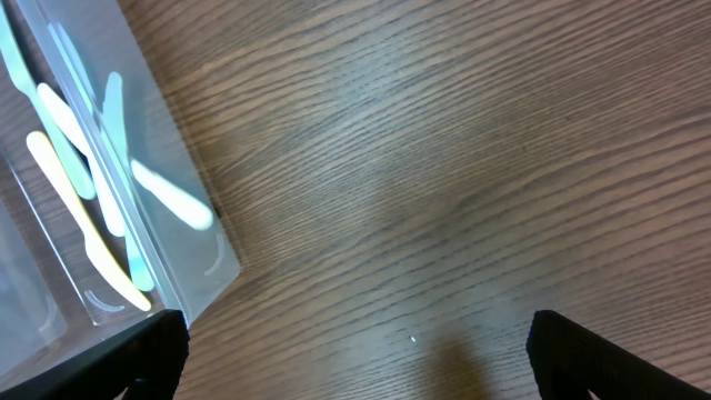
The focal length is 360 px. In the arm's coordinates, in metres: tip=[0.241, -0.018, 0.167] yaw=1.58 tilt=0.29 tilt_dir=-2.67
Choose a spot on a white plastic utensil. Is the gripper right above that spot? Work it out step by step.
White plastic utensil: pixel (40, 148)
Spot straight below the gripper: (384, 204)
Error right in the image ≈ -0.286 m
Error up in the image ≈ 0.040 m
Image right, in the arm's axes = (cos(yaw), sin(yaw)) = (cos(1.58), sin(1.58)) = (-0.009, 1.000)
Image up, in the arm's axes = (-sin(yaw), cos(yaw)) = (-1.000, -0.009)
Move = error right × image right + error up × image up = -0.286 × (-0.009, 1.000) + 0.040 × (-1.000, -0.009) = (-0.037, -0.286) m
Goal = tip + move = (0.241, -0.018) + (-0.037, -0.286) = (0.204, -0.304) m
Distance to move = √((-0.037)² + (-0.286)²) = 0.288 m
Lined up (within 0.02 m)? 0.288 ≥ 0.02, so no
